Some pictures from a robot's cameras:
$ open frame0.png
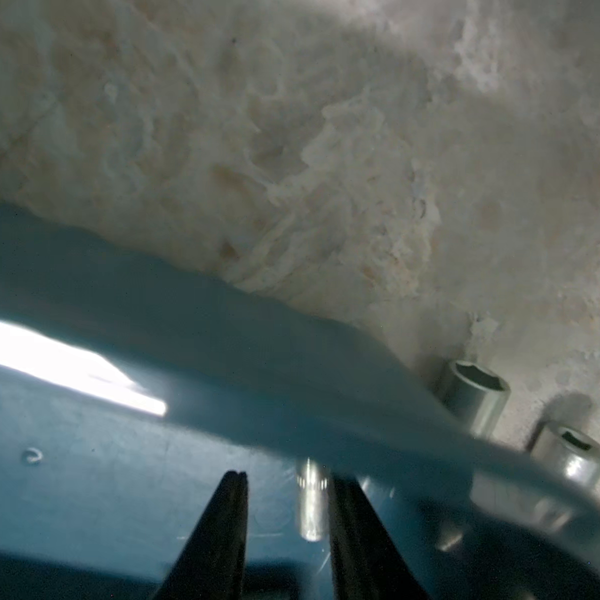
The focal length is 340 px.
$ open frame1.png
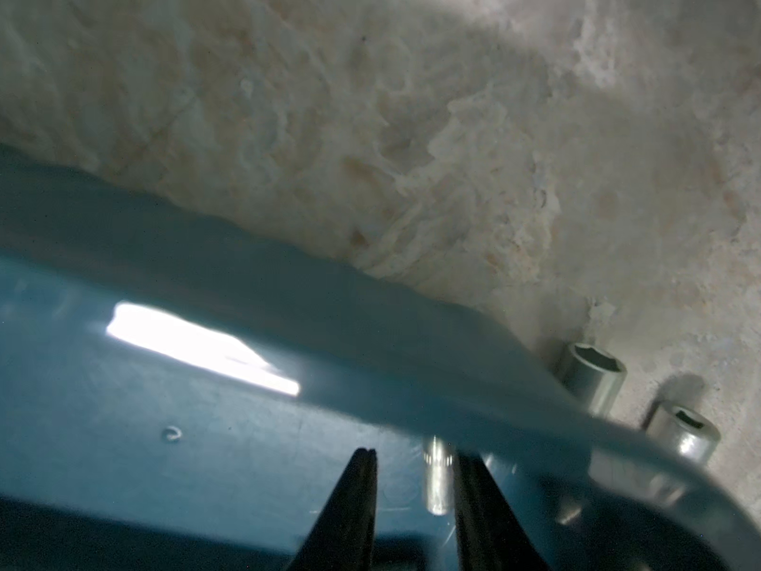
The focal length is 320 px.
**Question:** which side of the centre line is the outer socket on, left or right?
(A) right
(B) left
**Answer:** A

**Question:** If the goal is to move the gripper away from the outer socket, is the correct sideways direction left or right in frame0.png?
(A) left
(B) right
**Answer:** A

